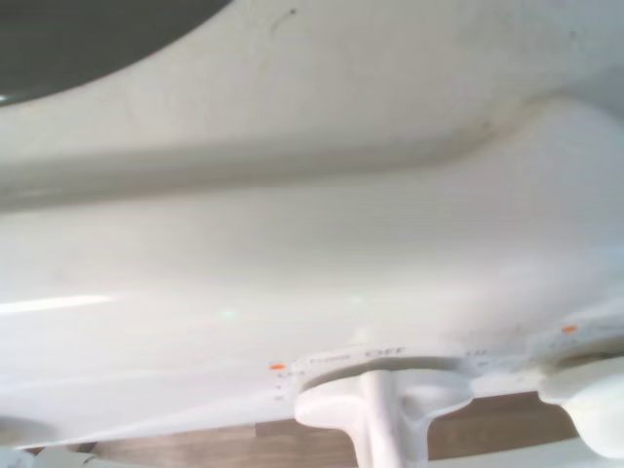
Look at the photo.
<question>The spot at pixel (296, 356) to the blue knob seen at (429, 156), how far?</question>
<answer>Not in frame.</answer>
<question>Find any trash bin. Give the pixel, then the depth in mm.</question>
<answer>Not in this picture.</answer>
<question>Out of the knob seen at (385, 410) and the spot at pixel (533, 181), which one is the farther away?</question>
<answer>The knob seen at (385, 410).</answer>
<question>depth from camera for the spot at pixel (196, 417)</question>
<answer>182 mm.</answer>
